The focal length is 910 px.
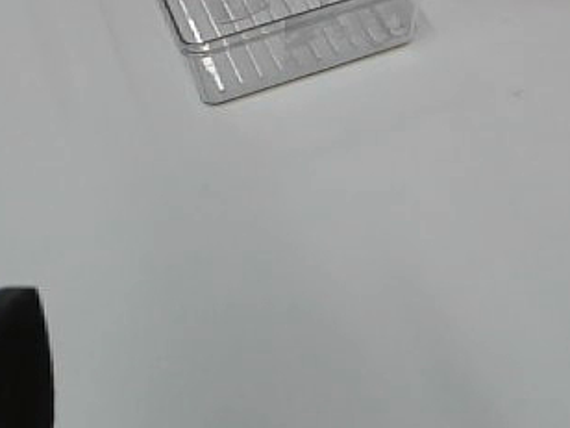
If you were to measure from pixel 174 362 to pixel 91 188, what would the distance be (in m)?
0.10

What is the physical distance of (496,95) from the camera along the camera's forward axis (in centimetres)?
46.5

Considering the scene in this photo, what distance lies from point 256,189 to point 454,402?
0.14m

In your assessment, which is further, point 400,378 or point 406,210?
point 406,210

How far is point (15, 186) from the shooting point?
449mm

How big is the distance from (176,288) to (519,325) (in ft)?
0.49

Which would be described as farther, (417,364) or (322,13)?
(322,13)

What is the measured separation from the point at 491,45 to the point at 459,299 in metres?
0.16

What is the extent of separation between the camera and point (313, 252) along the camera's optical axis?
0.42 meters

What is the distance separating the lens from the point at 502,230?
419 millimetres

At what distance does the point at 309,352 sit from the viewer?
0.39 metres

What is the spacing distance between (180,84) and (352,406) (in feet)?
0.65

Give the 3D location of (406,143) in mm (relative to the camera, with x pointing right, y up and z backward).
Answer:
(60, 35, -451)

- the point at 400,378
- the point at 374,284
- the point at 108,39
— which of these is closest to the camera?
the point at 400,378

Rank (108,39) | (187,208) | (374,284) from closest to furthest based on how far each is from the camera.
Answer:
1. (374,284)
2. (187,208)
3. (108,39)

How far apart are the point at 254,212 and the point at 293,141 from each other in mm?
45

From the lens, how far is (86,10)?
0.52 metres

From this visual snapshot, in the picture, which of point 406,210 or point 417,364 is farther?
point 406,210

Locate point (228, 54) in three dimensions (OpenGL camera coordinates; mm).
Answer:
(-28, 78, -449)

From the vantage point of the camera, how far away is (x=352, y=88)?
1.555ft

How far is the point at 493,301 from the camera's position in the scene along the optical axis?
39.9cm

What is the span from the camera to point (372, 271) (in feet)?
1.35

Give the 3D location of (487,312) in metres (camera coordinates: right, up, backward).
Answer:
(0.088, -0.042, -0.397)
